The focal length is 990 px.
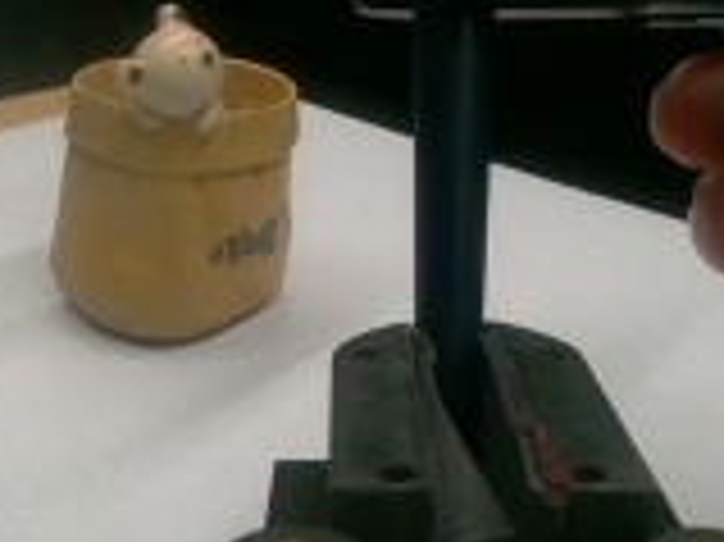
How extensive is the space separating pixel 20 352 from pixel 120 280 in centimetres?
4.1

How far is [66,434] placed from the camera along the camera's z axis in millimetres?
281

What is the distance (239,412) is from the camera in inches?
11.86

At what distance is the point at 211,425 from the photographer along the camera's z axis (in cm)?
29.3

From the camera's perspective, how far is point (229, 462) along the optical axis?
27.7 centimetres

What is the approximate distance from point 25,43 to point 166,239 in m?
1.757

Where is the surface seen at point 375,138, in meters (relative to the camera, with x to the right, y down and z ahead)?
(0.007, -0.072, 0.558)

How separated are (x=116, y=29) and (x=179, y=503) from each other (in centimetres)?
131.4

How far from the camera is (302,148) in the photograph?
0.529 metres

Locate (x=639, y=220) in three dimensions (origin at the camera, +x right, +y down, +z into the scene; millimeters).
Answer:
(135, -23, 488)

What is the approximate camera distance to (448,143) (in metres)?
0.087

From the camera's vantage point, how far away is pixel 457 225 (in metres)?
0.088

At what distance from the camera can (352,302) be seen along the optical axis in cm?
37.5

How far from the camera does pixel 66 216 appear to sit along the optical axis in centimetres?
32.8

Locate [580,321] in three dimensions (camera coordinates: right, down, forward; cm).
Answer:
(8.4, 2.0, 38.2)
